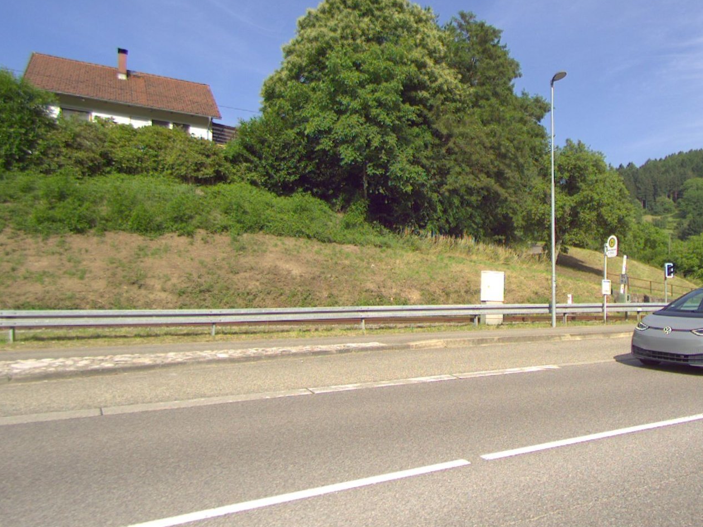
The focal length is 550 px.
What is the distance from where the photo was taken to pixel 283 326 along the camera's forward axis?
1469 cm

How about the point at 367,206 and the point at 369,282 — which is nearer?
the point at 369,282

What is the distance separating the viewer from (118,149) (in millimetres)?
29670

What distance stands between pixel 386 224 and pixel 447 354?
25.2 metres

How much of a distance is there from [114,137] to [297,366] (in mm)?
24734

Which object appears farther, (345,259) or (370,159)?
(370,159)

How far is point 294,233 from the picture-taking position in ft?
91.9

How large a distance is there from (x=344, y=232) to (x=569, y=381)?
22.5 meters

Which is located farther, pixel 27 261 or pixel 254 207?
pixel 254 207

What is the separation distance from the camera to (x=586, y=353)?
1093cm

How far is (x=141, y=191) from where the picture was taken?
28016mm

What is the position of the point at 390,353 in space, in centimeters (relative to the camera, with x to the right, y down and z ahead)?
(79, 172, 1080)

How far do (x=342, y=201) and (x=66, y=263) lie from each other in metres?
16.6

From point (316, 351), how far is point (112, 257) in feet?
50.1

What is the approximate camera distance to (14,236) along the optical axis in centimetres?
2348

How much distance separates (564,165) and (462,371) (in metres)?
32.4

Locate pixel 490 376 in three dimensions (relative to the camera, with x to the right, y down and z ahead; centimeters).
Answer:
(215, 167, 826)

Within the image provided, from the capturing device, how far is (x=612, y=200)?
119 feet

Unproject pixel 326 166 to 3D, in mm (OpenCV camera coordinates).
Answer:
(-1460, -5694, 33956)

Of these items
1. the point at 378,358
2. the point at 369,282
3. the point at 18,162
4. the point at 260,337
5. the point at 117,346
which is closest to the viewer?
the point at 378,358

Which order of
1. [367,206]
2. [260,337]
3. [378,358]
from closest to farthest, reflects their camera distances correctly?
1. [378,358]
2. [260,337]
3. [367,206]

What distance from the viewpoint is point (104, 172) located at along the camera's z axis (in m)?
29.4

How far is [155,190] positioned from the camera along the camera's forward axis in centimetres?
2811
